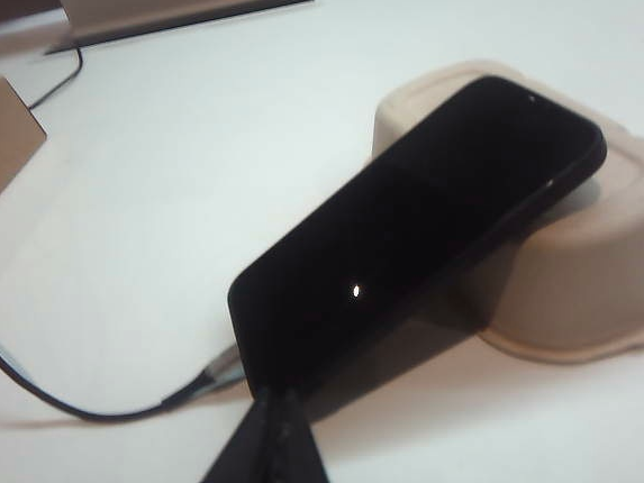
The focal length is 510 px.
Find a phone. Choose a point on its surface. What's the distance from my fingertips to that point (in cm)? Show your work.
Where the fingertips would meet: at (280, 410), depth ≈ 9.6 cm
Phone: at (499, 152), depth ≈ 20.3 cm
Forward = object depth - fingertip depth = 20.3 - 9.6 = 10.7 cm
Right of the fingertips ≈ 7.7 cm
Down from the fingertips ≈ -6.1 cm
Total distance = √(forward² + right² + down²) = √(10.7² + 7.7² + (-6.1)²) = 14.5 cm
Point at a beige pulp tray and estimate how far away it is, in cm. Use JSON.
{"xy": [584, 289], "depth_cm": 19.4}
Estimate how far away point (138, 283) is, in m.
0.295
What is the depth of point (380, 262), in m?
0.203
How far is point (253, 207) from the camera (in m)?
0.327
